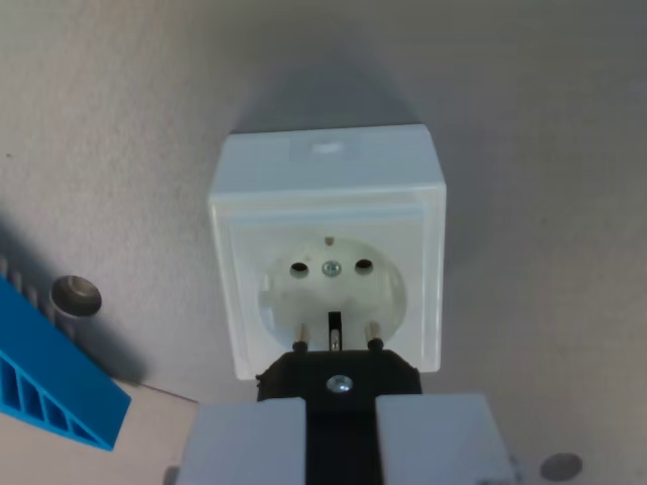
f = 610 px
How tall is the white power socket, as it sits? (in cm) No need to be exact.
5
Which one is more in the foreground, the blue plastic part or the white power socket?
white power socket
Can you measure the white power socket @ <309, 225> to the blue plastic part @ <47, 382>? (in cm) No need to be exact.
11
